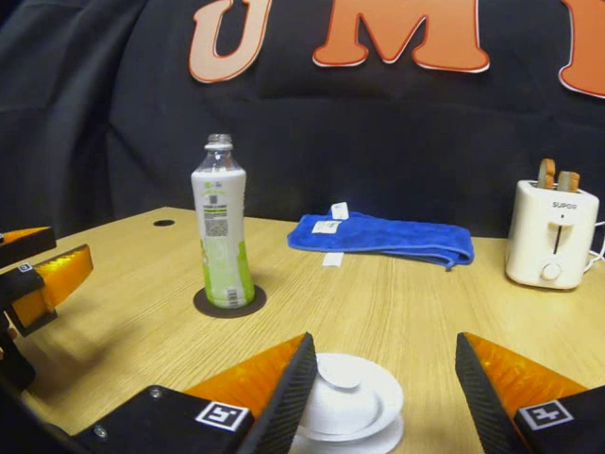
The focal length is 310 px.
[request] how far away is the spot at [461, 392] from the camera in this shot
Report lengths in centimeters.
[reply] about 20 cm
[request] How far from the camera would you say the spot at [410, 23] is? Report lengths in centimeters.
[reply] about 49 cm
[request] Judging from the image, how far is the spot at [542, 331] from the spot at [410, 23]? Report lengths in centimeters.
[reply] about 71 cm
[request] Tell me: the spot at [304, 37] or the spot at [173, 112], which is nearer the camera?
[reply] the spot at [304, 37]
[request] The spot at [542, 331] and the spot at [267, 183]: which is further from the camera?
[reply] the spot at [267, 183]
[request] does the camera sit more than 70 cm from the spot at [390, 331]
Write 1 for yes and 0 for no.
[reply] 0
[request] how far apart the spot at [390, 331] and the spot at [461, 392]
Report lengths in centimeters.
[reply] about 13 cm
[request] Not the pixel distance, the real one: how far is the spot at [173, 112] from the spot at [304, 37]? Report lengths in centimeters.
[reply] about 50 cm
